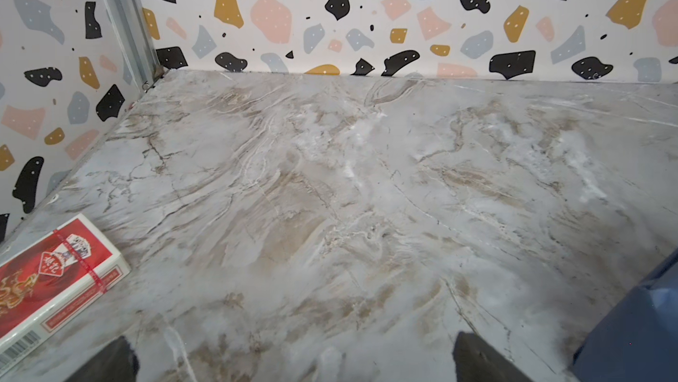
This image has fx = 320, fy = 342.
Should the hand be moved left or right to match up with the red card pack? left
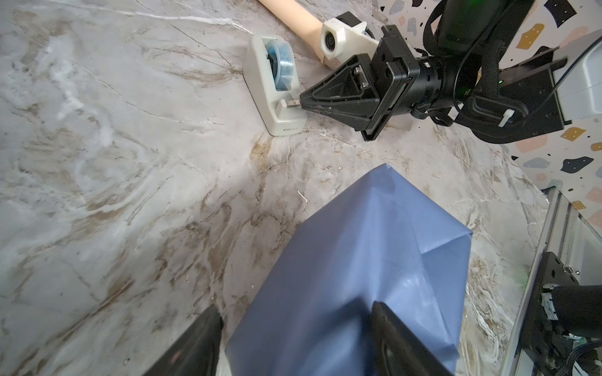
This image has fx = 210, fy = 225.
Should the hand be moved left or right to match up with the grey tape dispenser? left
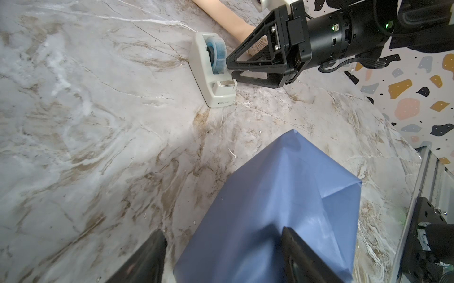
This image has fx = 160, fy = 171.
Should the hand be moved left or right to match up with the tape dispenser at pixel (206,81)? left
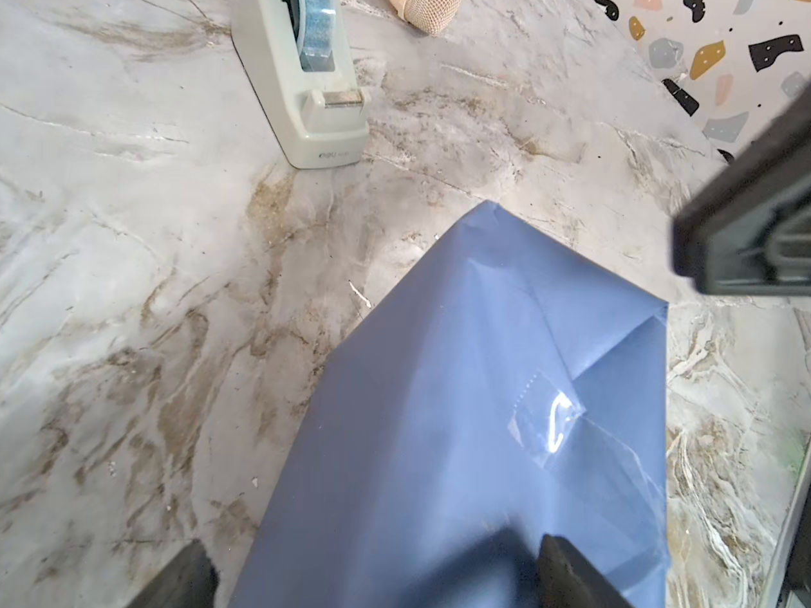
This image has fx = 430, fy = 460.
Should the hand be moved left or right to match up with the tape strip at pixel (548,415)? right
